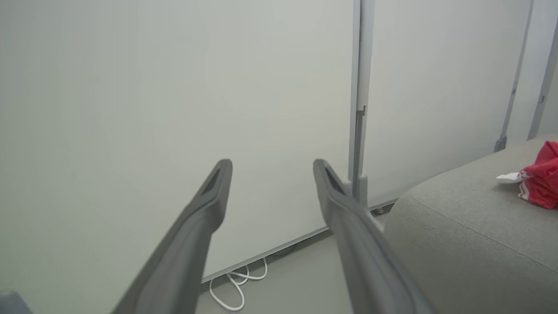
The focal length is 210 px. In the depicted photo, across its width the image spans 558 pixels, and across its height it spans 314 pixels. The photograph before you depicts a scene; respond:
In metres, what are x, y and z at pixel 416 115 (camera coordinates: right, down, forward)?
(0.553, -0.138, 0.850)

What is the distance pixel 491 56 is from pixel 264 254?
53.05 inches

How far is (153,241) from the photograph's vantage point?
540mm

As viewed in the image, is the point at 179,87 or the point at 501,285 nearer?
the point at 501,285

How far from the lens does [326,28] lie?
0.588m

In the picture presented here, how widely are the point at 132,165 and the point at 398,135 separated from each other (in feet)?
2.917

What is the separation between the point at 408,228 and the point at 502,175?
0.222 meters

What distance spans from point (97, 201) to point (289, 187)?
49.1cm

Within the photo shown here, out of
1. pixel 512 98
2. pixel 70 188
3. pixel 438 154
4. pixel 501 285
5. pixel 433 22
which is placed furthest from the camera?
pixel 512 98

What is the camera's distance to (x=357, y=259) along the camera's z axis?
2.36 inches

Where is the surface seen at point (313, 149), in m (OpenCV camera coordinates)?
(0.110, -0.002, 0.682)

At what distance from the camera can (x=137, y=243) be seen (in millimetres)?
525

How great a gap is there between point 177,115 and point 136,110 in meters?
0.082

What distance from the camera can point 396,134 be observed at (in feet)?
2.734

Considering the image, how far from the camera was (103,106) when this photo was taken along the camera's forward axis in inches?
16.74

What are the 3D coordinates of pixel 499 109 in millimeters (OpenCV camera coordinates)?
(1232, -227, 1136)

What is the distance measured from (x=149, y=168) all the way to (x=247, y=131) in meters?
0.250

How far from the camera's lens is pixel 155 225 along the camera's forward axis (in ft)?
1.747

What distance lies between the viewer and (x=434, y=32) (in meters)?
0.761

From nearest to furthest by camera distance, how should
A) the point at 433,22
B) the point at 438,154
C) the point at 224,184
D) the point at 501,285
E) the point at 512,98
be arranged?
the point at 224,184 → the point at 501,285 → the point at 433,22 → the point at 438,154 → the point at 512,98

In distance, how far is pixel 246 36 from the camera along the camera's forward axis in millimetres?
507

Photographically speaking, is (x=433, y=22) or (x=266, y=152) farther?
(x=433, y=22)

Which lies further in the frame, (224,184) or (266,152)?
(266,152)
